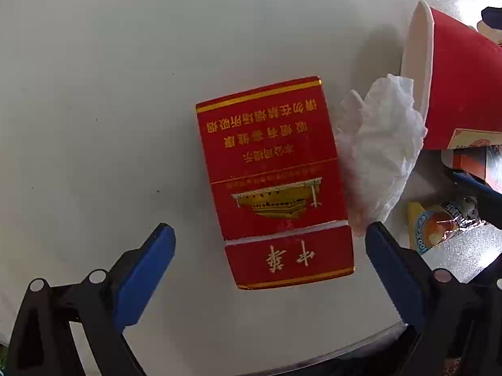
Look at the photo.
- More than 2.4 centimetres wide: is that true of the red cigarette pack @ (269, 145)?
[a] No [b] Yes
- [b]
- Quick one: depth of the red paper cup @ (474, 95)?
[a] 4 centimetres [b] 9 centimetres
- [b]
